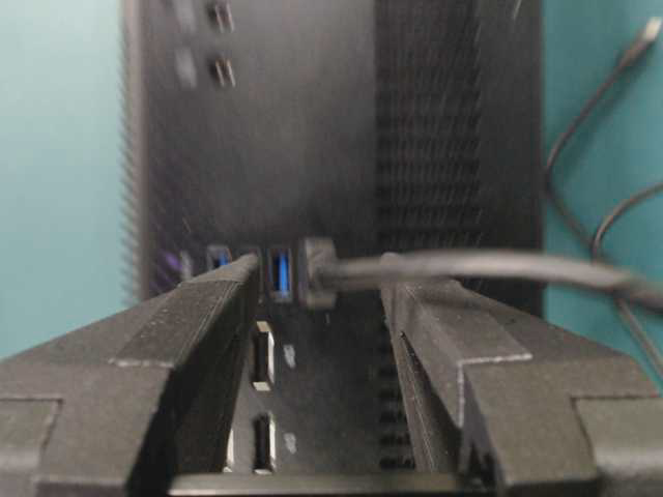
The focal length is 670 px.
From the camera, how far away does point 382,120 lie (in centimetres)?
18.3

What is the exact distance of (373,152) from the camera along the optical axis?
7.20 inches

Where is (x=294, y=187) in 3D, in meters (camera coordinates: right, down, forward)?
(-0.009, -0.019, 0.182)

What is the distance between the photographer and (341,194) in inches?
7.19

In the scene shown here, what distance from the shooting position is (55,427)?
2.88 inches

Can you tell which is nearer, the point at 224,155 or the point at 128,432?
the point at 128,432

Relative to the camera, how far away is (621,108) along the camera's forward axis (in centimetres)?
36.4

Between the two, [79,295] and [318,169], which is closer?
[318,169]

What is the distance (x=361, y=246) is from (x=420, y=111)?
0.040m

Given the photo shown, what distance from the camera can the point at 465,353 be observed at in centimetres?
8.9

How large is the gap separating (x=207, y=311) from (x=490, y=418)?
0.051 metres

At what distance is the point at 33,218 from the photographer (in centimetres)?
33.8

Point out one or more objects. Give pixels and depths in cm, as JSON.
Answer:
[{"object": "blue port", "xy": [280, 271], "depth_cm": 18.3}]

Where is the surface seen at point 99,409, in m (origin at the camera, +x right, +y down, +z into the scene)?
(-0.026, 0.017, 0.076)

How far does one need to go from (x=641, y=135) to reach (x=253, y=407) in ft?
0.936

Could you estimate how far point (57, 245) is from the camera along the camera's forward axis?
339 millimetres

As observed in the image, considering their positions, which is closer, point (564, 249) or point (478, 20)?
point (478, 20)

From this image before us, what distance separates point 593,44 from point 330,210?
0.248 meters
